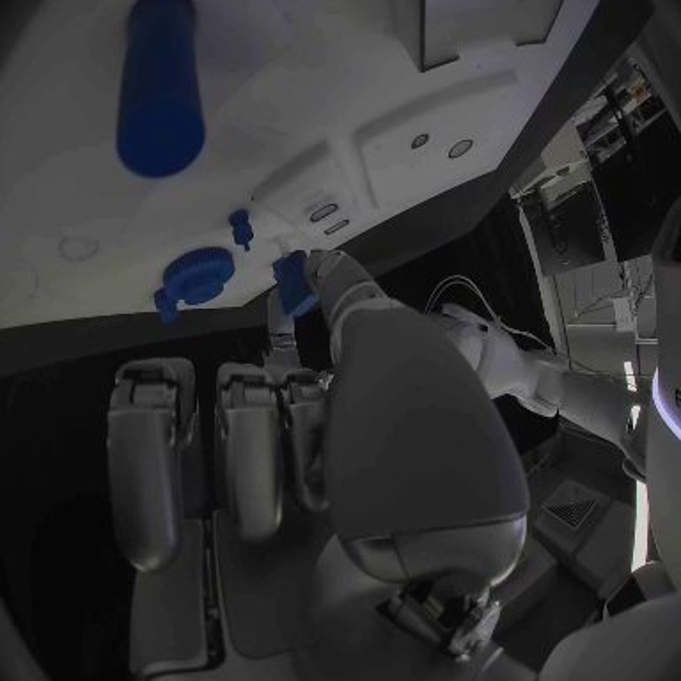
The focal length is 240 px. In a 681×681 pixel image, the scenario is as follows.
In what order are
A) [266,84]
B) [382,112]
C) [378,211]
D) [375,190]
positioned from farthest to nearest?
[378,211] → [375,190] → [382,112] → [266,84]

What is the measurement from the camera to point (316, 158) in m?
0.12

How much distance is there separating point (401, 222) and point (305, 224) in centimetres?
17.8

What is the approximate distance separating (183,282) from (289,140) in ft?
0.39

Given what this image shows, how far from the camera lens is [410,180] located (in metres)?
0.19

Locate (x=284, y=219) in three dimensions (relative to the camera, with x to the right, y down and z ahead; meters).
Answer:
(-0.042, -0.073, 0.167)

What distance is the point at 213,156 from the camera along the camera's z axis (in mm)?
90

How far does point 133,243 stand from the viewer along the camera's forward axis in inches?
4.13

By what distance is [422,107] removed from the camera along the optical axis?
0.11m

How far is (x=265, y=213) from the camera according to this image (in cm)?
16.0

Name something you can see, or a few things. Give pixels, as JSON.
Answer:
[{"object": "blue peg", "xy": [291, 281]}]

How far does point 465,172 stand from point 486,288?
45.07 inches

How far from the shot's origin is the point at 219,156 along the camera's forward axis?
0.09 m

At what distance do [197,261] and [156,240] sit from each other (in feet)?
0.13

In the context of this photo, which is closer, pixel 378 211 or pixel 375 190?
pixel 375 190

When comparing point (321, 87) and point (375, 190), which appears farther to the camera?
point (375, 190)

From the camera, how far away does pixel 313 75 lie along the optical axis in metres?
0.08

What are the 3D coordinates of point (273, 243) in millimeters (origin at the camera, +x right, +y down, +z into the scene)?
(-62, -73, 213)
